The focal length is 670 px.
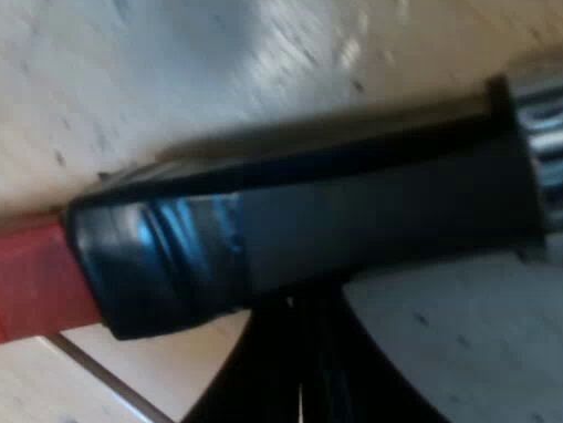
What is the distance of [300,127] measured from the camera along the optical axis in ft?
0.392

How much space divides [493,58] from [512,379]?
58 millimetres

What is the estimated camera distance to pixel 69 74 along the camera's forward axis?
0.129 metres

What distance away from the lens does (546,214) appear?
9.2 cm

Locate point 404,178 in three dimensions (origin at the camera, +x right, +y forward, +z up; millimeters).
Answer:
(17, 95, 5)

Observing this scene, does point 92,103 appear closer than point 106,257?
No

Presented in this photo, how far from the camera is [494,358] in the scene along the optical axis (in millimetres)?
124

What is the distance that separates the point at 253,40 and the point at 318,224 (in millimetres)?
37

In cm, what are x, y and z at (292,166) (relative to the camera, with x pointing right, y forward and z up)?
(0.2, 10.1, 0.7)

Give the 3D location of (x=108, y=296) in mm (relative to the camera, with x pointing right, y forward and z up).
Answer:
(-28, 109, -14)

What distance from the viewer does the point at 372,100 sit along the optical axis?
0.114 m

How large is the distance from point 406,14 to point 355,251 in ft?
0.129

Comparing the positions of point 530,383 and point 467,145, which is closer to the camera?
point 467,145

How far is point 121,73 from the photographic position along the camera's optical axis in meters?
0.126

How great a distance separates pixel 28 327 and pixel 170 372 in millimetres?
37

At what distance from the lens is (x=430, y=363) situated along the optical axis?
0.421 feet

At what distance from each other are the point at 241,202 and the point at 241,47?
3.2 centimetres

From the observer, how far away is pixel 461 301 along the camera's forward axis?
4.81 inches

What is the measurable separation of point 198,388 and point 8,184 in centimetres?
5.8

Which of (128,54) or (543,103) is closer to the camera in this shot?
(543,103)

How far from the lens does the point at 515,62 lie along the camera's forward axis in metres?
0.106
